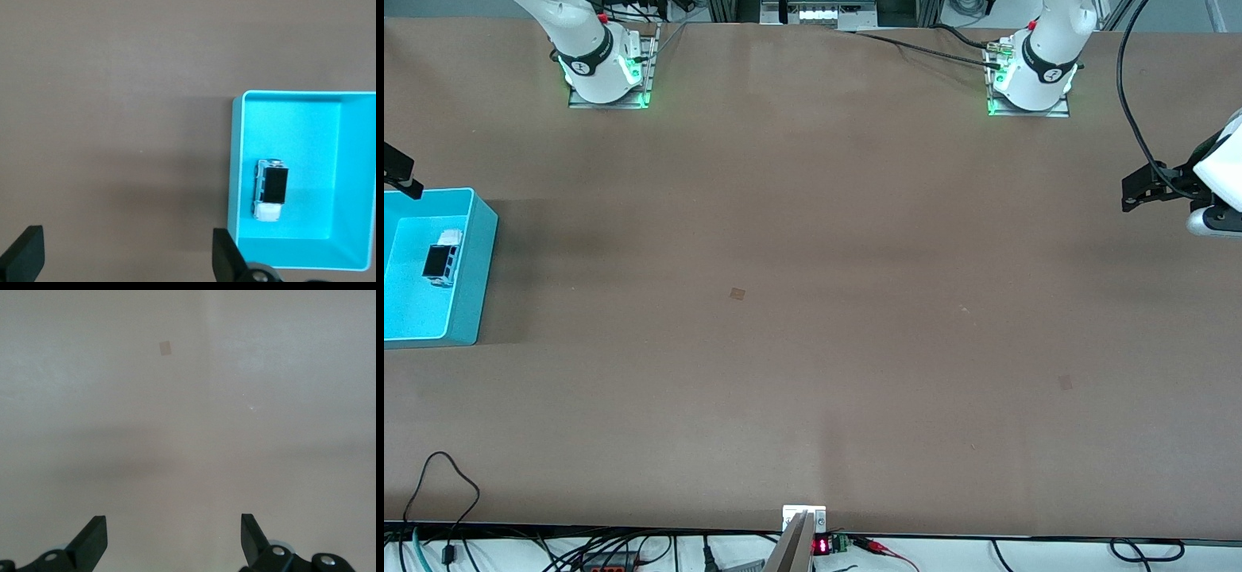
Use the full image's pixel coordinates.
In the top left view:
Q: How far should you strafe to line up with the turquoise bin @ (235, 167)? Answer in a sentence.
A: Lining my fingers up with the turquoise bin @ (235, 167) takes a sideways move of 0.176 m right.
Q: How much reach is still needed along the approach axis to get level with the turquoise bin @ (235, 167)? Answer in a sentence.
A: The forward distance from the fingertips along the gripper's axis to the turquoise bin @ (235, 167) is 0.375 m.
